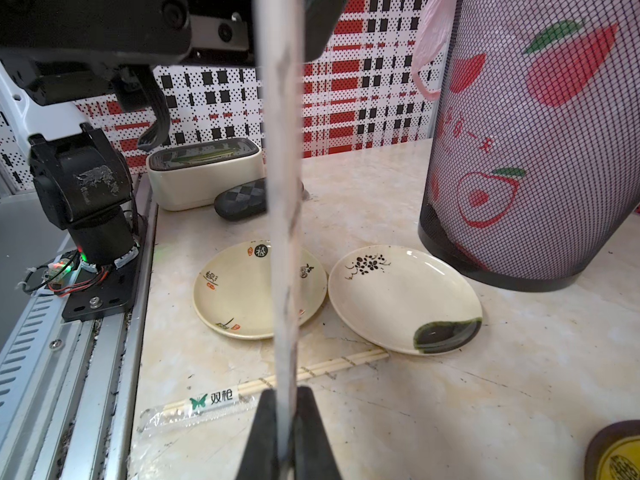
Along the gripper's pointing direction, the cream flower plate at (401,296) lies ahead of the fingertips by 20.6 centimeters.
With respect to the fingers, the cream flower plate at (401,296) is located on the right.
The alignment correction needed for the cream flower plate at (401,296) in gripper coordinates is 13.1 centimeters right and 9.9 centimeters down.
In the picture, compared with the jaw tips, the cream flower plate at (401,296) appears higher.
